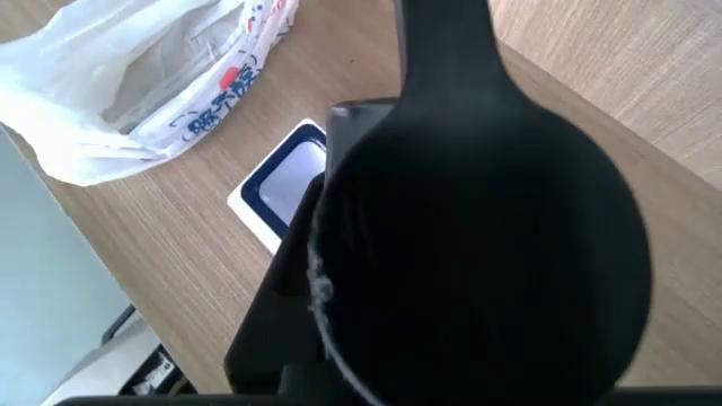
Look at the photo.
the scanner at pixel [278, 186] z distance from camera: 13 inches.
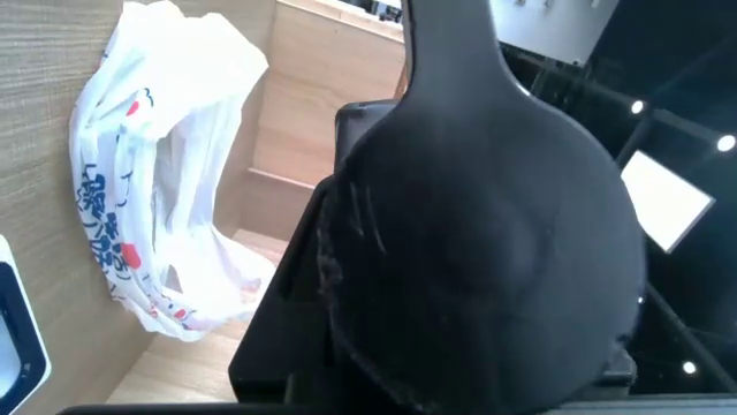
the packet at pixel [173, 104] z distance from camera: 11 inches.
